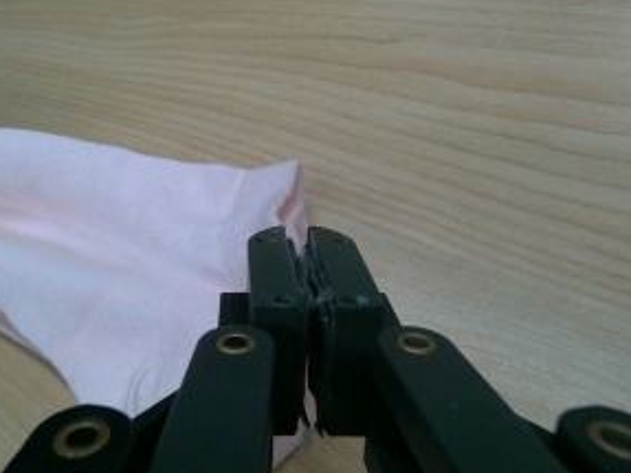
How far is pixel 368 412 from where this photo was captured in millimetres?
78

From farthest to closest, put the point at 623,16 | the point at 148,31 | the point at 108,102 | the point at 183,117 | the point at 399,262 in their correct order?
the point at 148,31
the point at 108,102
the point at 183,117
the point at 623,16
the point at 399,262

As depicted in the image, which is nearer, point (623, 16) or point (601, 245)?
point (601, 245)

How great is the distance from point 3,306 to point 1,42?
0.254 metres

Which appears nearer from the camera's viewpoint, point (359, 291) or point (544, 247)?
point (359, 291)

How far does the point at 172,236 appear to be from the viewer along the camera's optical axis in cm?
15.4

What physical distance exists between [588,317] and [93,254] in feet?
0.492

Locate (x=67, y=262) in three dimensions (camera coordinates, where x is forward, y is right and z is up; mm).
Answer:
(156, -86, -9)

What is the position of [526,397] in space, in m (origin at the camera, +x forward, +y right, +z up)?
(0.124, 0.051, -0.040)

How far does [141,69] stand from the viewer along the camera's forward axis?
24.5 centimetres

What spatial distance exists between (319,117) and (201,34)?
10.1 cm

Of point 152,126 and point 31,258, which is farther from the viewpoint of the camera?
point 152,126

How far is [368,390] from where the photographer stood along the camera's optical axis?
0.077 meters

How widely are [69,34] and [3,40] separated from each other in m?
0.069

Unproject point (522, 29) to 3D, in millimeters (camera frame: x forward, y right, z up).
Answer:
(186, 75, 76)

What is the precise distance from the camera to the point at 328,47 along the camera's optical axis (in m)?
0.211

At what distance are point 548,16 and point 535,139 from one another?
5.8 cm

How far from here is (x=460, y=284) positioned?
14.2 cm

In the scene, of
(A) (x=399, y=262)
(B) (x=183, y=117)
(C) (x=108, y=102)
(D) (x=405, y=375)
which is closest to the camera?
(D) (x=405, y=375)

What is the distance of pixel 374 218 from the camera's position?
0.528ft

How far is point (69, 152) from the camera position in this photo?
0.175 meters

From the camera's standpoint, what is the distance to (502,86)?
0.175m

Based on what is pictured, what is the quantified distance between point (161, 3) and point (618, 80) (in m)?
0.234
